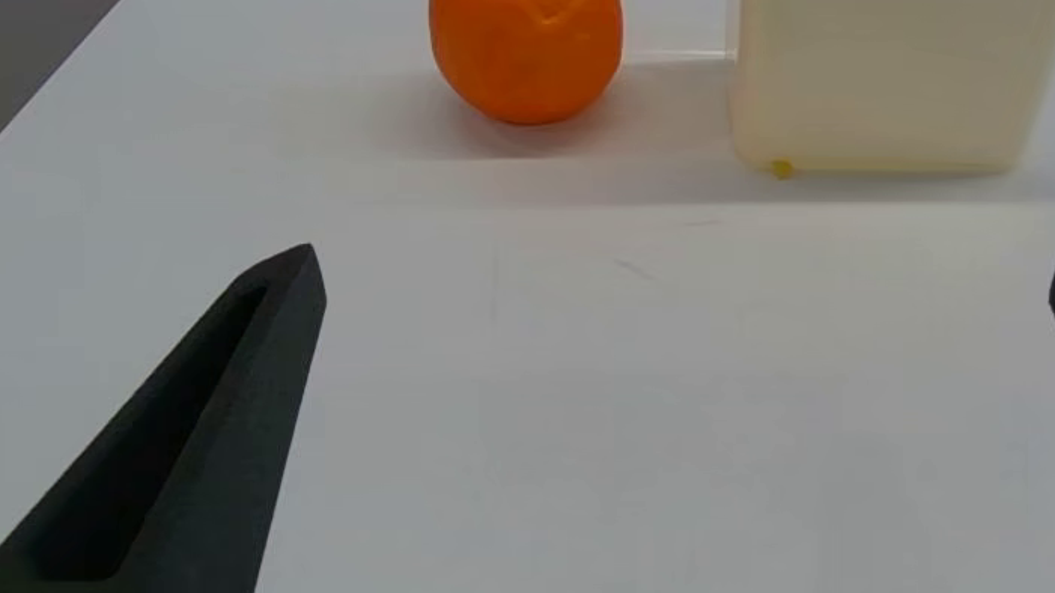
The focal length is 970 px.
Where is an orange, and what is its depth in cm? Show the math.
Location: (524, 2)
Opposite edges: (429, 18), (622, 18)
Size in the image = 622 - 429 = 193 px
True size ~ 7.1 cm
Distance from the camera = focal length * true size / size in the image = 970 * 7.1 / 193 = 35.7 cm
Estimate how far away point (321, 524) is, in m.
0.243
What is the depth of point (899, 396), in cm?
27.3
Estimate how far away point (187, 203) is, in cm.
34.9
